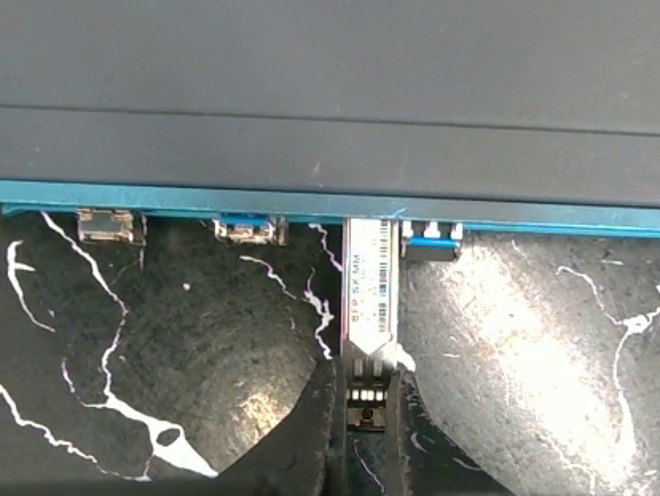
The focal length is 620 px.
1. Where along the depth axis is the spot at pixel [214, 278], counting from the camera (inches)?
7.1in
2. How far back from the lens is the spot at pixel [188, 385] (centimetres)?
18.0cm
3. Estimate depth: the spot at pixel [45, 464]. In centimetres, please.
18.1cm
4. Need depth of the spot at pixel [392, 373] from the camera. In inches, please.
5.6in
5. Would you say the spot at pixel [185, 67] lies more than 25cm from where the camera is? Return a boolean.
False
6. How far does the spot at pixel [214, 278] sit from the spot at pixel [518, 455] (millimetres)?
101mm
